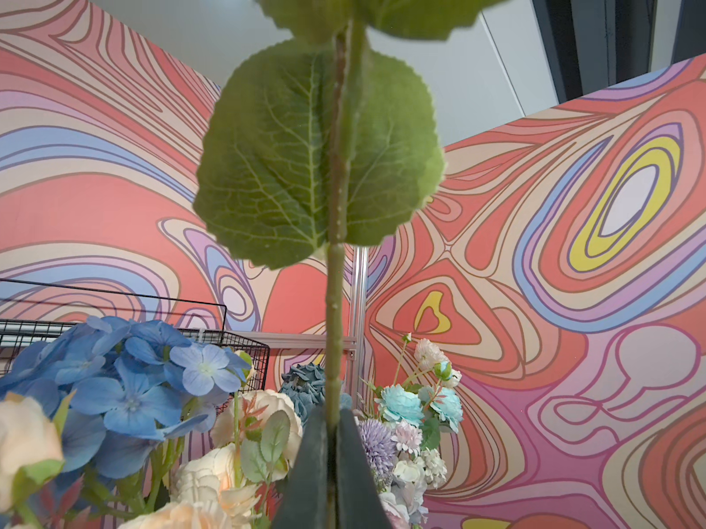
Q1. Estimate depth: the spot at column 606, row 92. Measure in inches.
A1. That's 23.2 in.

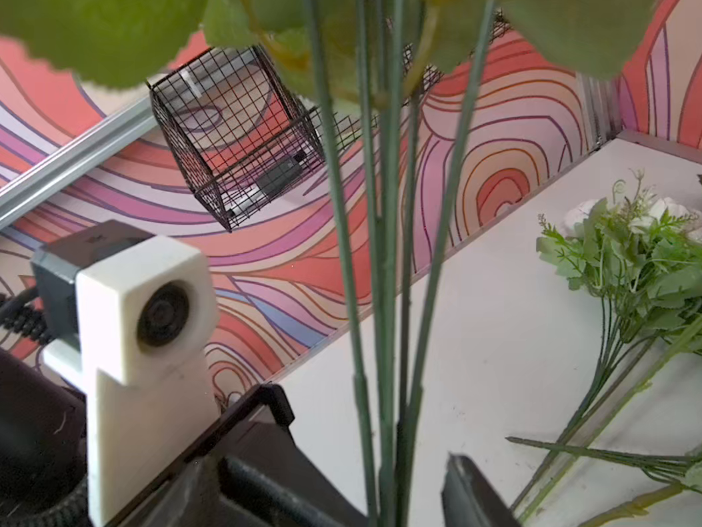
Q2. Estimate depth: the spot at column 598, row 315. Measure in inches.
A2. That's 19.6 in.

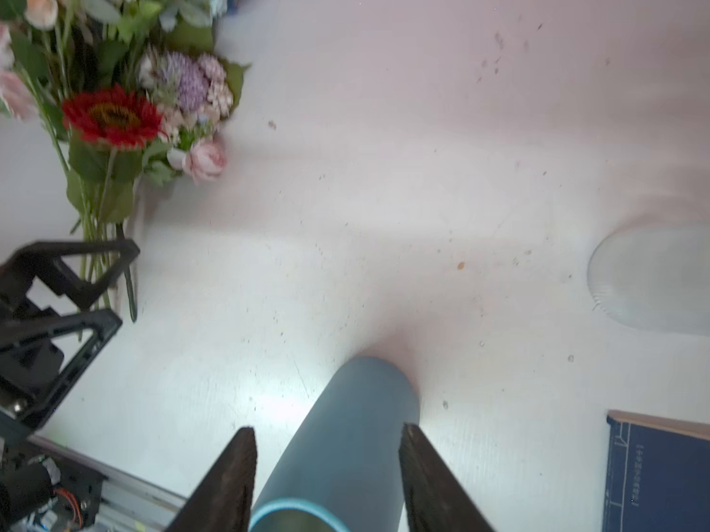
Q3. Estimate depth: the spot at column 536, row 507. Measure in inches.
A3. That's 12.8 in.

